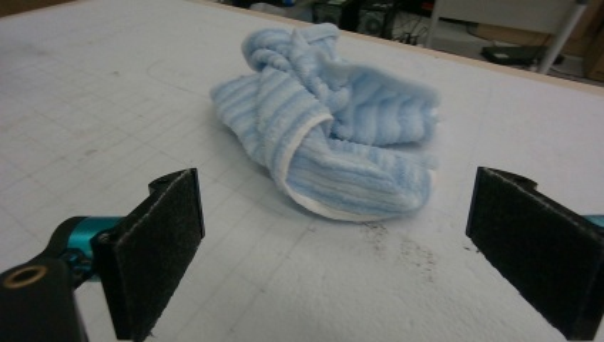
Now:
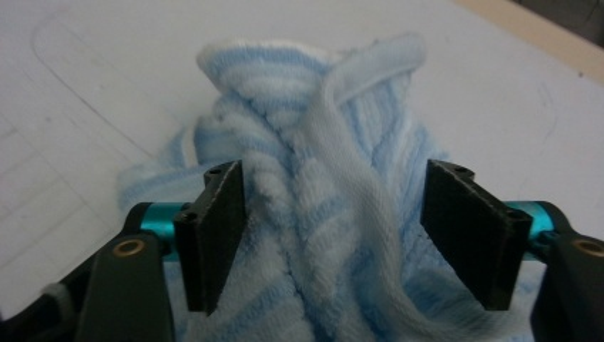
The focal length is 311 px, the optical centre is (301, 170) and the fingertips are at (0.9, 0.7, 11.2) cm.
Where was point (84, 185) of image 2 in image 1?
[186, 111]
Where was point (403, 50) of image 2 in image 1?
[327, 27]
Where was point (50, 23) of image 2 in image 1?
[154, 66]
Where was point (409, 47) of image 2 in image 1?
[329, 26]
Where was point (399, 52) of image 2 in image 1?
[325, 27]
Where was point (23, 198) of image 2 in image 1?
[158, 118]
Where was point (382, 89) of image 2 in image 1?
[321, 42]
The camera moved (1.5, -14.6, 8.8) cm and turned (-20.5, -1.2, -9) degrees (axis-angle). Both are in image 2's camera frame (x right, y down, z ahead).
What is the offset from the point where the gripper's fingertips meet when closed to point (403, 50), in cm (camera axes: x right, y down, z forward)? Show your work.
In image 1: (327, 27)
Lens distortion: small
With the camera's turn undone = (327, 27) rotated by (20.5, 1.2, 9) degrees = (381, -134)
Disparity in y = -134 - 50 = -184 px
Pixels from centre = -134 - 170 = -304 px
Depth = (focal length · move down - pixels from centre · move ahead) / disparity = (311 · (-14.6) - (-304) · 8.8) / (-184) = (-4540.6 - (-2675.2)) / (-184) = -1865.4 / (-184) = 10.1 cm
Right of the camera = (x - centre x) · depth / focal length = (403 - 301) · 10.1 / 311 = 3.3 cm
Down from the camera = (y - centre y) · depth / focal length = (50 - 170) · 10.1 / 311 = -3.9 cm
Offset = (right, down, depth) - fingertips = (3.3, -3.9, 10.1) - (0.9, 0.7, 11.2) = (2.4, -4.6, -1.1) cm
Between the fingers? no
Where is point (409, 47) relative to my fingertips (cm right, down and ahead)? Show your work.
In image 1: (329, 26)
Lens distortion: small
With the camera's turn undone = (329, 26) rotated by (20.5, 1.2, 9) degrees = (384, -135)
Disparity in y = -135 - 47 = -182 px
Pixels from centre = -135 - 170 = -305 px
Depth = (focal length · move down - pixels from centre · move ahead) / disparity = (311 · (-14.6) - (-305) · 8.8) / (-182) = (-4540.6 - (-2684)) / (-182) = -1856.6 / (-182) = 10.2 cm
Right of the camera = (x - centre x) · depth / focal length = (409 - 301) · 10.2 / 311 = 3.5 cm
Down from the camera = (y - centre y) · depth / focal length = (47 - 170) · 10.2 / 311 = -4.0 cm
Offset = (right, down, depth) - fingertips = (3.5, -4.0, 10.2) - (0.9, 0.7, 11.2) = (2.6, -4.7, -1.0) cm
Between the fingers? no
